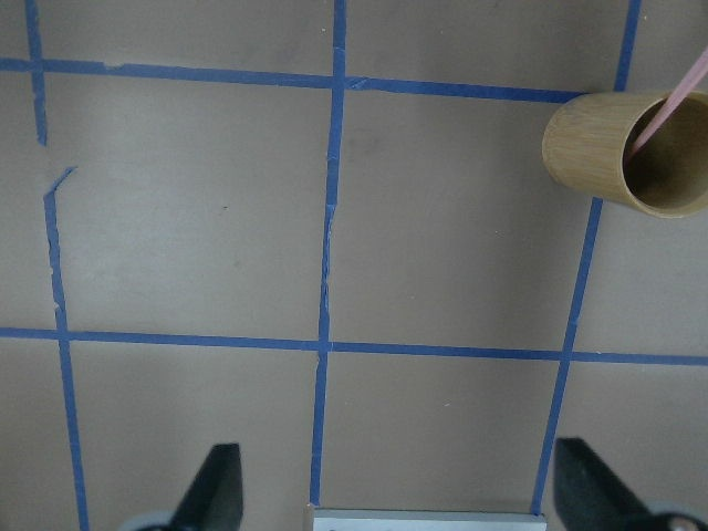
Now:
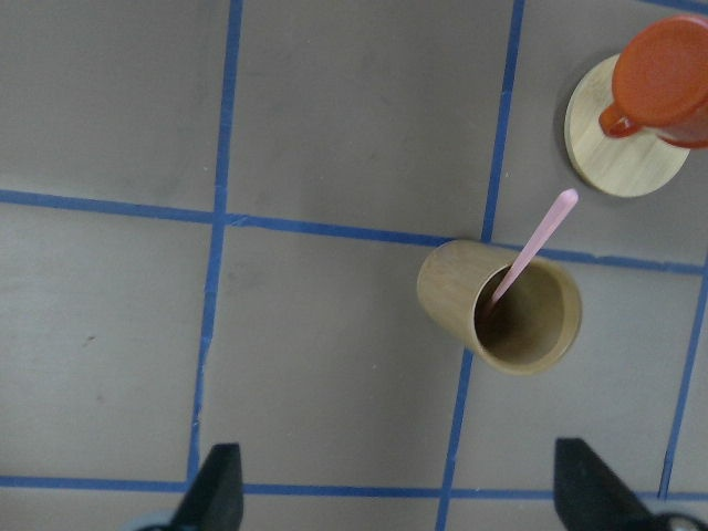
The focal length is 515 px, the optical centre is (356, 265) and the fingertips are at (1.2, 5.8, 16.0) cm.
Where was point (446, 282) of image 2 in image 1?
[583, 131]
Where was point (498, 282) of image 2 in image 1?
[647, 122]
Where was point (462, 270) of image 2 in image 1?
[604, 114]
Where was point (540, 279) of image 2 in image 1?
[695, 117]
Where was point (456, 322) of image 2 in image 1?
[598, 168]
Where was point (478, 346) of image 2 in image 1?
[627, 192]
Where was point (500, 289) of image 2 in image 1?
[647, 131]
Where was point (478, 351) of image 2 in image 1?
[624, 196]
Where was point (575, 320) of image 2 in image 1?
out of view
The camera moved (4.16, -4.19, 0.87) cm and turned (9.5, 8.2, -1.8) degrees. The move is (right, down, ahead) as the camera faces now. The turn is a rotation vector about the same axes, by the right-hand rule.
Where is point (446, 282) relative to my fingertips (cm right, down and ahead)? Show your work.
Match in image 1: (583, 131)
Lens distortion: small
Without the rotation = (583, 131) rotated by (-9.5, -8.2, 1.8) degrees = (497, 229)
Shift in y = 229 - 282 = -53 px
Pixels from centre = 229 - 265 = -36 px
Depth = (focal length * move down - pixels from centre * move ahead) / shift = (515 * (-4.19) - (-36) * 0.87) / (-53) = (-2157.85 - (-31.32)) / (-53) = -2126.53 / (-53) = 40.1 cm
Right of the camera = (x - centre x) * depth / focal length = (446 - 356) * 40.1 / 515 = 7.0 cm
Down from the camera = (y - centre y) * depth / focal length = (282 - 265) * 40.1 / 515 = 1.3 cm
From the fingertips = (right, down, depth) - fingertips = (7.0, 1.3, 40.1) - (1.2, 5.8, 16.0) = (5.8, -4.5, 24.1) cm
Is that point where the fingertips would close? no
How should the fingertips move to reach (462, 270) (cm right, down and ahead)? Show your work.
Match in image 1: (604, 114)
Lens distortion: small
Without the rotation = (604, 114) rotated by (-9.5, -8.2, 1.8) degrees = (515, 215)
Shift in y = 215 - 270 = -55 px
Pixels from centre = 215 - 265 = -50 px
Depth = (focal length * move down - pixels from centre * move ahead) / shift = (515 * (-4.19) - (-50) * 0.87) / (-55) = (-2157.85 - (-43.5)) / (-55) = -2114.35 / (-55) = 38.4 cm
Right of the camera = (x - centre x) * depth / focal length = (462 - 356) * 38.4 / 515 = 7.9 cm
Down from the camera = (y - centre y) * depth / focal length = (270 - 265) * 38.4 / 515 = 0.4 cm
From the fingertips = (right, down, depth) - fingertips = (7.9, 0.4, 38.4) - (1.2, 5.8, 16.0) = (6.7, -5.4, 22.4) cm
Is that point where the fingertips would close? no
